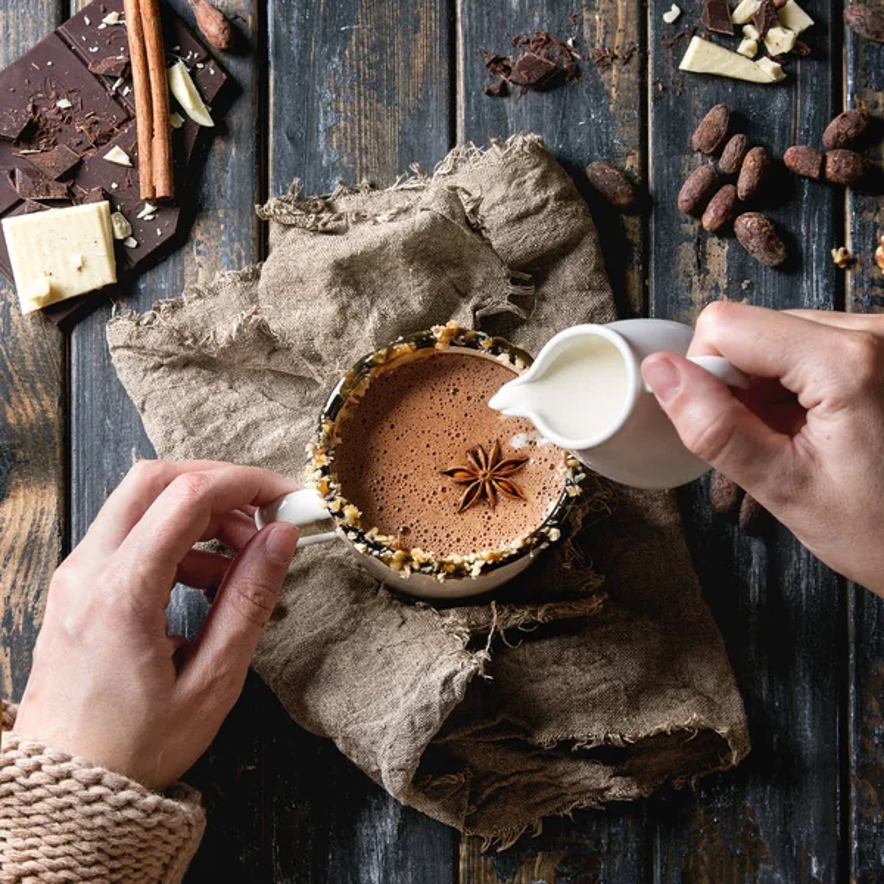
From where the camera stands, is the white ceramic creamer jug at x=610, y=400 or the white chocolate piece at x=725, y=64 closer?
white ceramic creamer jug
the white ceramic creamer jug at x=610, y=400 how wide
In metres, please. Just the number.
0.066
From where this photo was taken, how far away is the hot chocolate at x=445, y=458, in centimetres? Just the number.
57.0
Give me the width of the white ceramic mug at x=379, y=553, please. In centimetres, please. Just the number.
9.2
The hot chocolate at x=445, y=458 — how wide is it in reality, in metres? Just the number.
0.083
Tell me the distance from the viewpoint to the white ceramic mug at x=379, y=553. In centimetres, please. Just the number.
54.6
